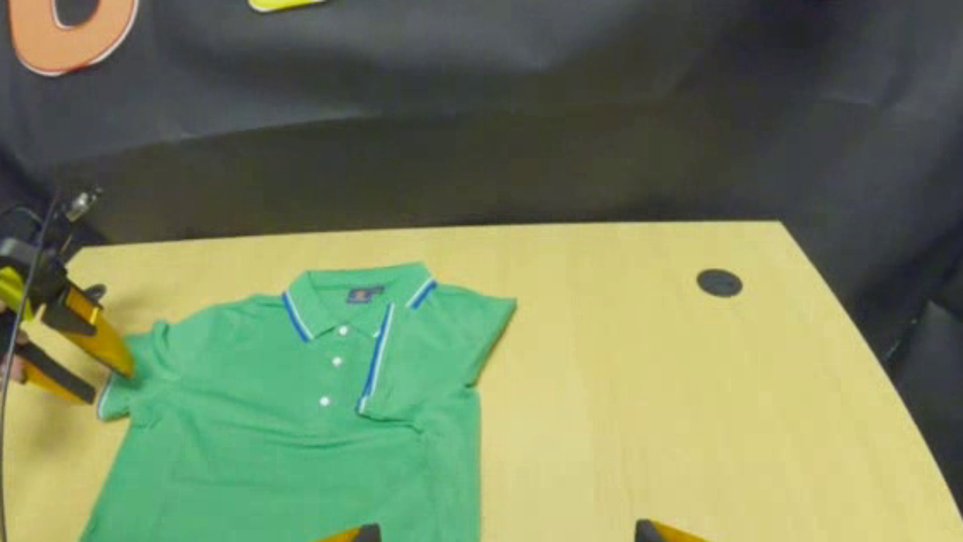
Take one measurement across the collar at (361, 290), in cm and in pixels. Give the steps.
True size ≈ 17.2 cm
Opposite edges: (287, 311), (428, 272)
Size in pixels = √((428 - 287)² + (311 - 272)²) = 146 px
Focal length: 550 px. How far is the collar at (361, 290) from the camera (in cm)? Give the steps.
Depth = focal length × true size / size in pixels = 550 × 17.2 / 146 = 64.8 cm
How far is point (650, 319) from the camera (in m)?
0.551
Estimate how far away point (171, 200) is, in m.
0.725
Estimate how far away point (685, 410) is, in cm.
44.5
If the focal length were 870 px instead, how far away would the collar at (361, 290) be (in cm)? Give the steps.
Depth = focal length × true size / size in pixels = 870 × 17.2 / 146 = 102.5 cm
